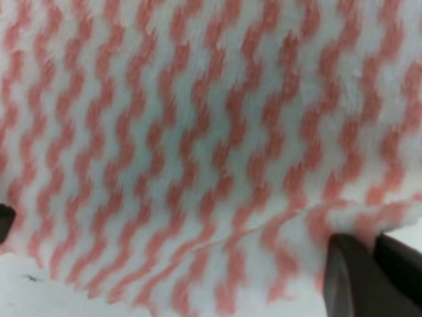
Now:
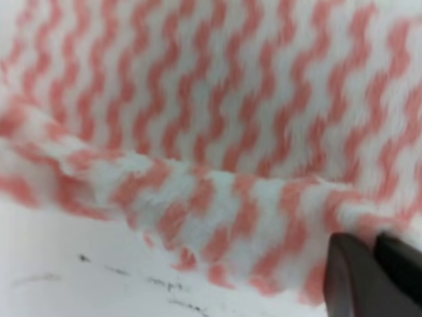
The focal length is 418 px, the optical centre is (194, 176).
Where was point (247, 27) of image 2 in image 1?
out of view
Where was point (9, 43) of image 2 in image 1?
out of view
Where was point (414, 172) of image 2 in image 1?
out of view
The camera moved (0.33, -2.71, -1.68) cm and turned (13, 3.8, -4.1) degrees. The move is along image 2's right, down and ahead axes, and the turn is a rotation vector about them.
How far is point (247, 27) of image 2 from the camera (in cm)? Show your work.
Same point in image 1: out of view, so can't triangulate
Depth ~ 15.9 cm
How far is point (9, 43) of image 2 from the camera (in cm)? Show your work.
Same point in image 1: out of view, so can't triangulate
Depth ~ 17.8 cm
